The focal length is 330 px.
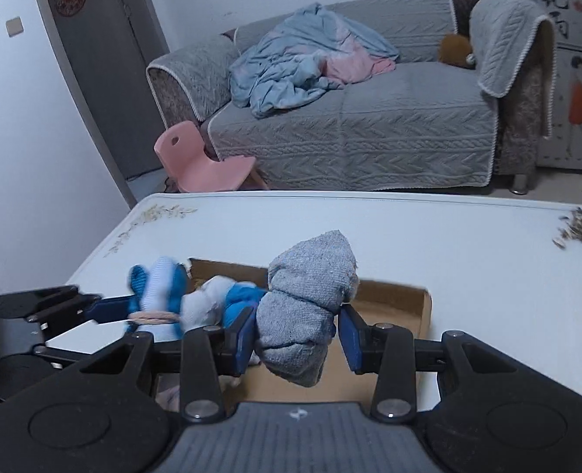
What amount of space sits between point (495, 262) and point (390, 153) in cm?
85.7

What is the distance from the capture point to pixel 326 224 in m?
0.481

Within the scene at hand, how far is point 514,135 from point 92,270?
1329 millimetres

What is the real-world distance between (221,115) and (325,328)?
4.576 feet

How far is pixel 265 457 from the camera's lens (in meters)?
0.043

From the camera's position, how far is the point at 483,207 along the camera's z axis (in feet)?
1.361

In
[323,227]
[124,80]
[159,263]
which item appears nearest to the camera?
[159,263]

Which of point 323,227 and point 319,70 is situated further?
point 319,70

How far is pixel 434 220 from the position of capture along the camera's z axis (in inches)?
16.68

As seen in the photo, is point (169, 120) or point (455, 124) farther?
point (169, 120)

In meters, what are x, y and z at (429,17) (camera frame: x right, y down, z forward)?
(0.643, -1.029, 1.158)

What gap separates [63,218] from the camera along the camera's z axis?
1238 mm

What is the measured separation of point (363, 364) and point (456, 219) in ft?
1.261

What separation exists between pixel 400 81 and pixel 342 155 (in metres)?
0.390

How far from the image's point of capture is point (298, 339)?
123mm

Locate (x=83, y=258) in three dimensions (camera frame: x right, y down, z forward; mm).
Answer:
(-1015, 103, 1348)

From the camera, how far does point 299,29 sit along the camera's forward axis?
1.318 m

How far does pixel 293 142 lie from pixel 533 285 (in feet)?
3.481

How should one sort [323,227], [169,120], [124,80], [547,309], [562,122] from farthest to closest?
[124,80]
[169,120]
[562,122]
[323,227]
[547,309]

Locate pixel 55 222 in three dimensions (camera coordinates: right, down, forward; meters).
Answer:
(-1.079, -0.068, 1.197)

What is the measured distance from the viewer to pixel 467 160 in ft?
3.350

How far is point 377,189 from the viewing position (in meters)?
1.245

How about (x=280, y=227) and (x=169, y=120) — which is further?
(x=169, y=120)
